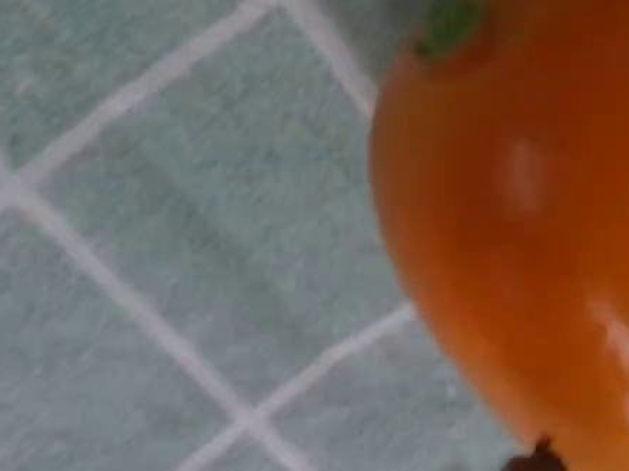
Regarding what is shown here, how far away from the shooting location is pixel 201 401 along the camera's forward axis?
0.184m

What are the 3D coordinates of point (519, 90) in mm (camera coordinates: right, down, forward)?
(21, -15, 132)

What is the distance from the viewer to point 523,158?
0.131 meters

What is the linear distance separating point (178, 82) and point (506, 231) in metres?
0.052

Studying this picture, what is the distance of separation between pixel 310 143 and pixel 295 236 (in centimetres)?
1.3

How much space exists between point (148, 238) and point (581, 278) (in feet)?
0.210

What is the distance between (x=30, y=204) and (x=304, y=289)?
1.55 inches

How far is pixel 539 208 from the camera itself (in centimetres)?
13.1

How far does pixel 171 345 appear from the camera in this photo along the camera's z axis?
17.9cm

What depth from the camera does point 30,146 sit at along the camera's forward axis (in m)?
0.162

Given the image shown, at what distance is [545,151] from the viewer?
0.130 m

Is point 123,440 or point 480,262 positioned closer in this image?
point 480,262

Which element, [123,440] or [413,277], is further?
[123,440]

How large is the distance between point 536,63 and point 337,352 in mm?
68

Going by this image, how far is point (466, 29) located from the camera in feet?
0.453

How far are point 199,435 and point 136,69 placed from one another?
0.055 m

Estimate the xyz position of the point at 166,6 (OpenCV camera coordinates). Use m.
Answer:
(-0.018, -0.028, 0.160)

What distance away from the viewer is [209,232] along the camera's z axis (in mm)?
174

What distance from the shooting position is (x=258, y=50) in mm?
165

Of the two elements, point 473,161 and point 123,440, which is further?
point 123,440

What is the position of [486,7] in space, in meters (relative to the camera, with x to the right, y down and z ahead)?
(0.018, -0.025, 0.139)
